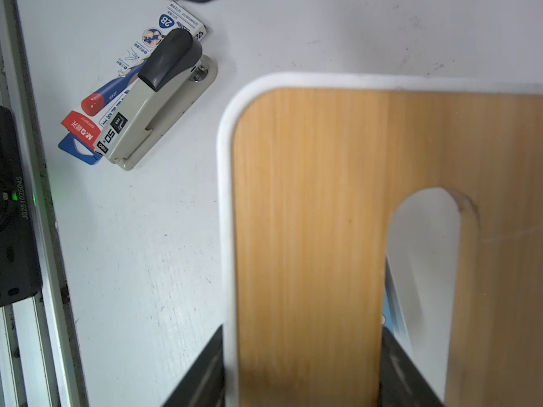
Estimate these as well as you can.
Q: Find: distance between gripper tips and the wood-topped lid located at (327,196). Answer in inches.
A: 2.2 in in a straight line.
